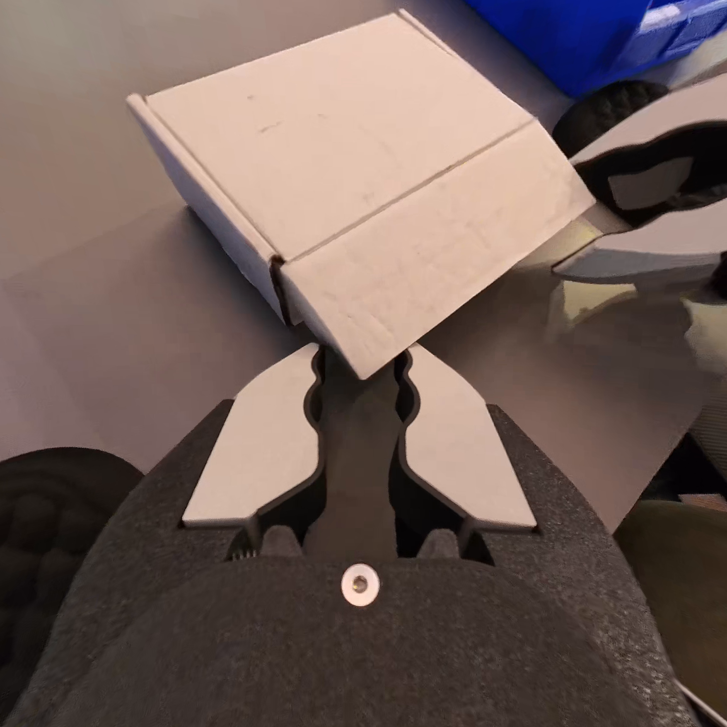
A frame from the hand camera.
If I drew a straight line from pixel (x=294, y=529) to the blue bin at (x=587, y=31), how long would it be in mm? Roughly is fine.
About 366 millimetres.

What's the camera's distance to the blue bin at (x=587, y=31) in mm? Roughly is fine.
About 227 millimetres.

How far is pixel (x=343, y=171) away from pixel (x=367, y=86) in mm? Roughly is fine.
About 54 millimetres.

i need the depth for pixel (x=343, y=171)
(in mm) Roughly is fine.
About 129 millimetres.

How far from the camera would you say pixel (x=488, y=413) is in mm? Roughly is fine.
About 89 millimetres.

